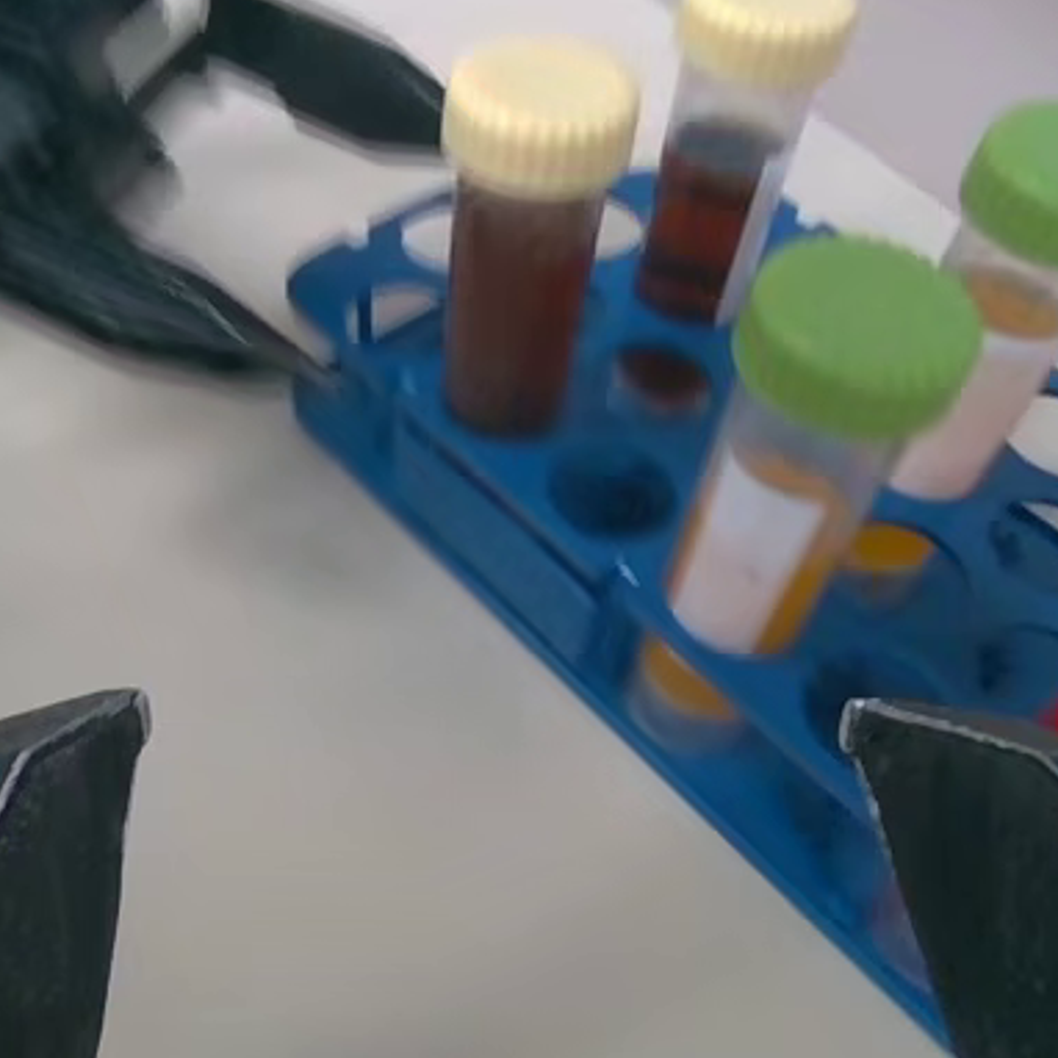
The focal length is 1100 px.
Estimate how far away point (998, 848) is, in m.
0.079
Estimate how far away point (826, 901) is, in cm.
22.5
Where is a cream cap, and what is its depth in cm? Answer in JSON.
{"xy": [544, 109], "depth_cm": 18.7}
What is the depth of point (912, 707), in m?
0.095
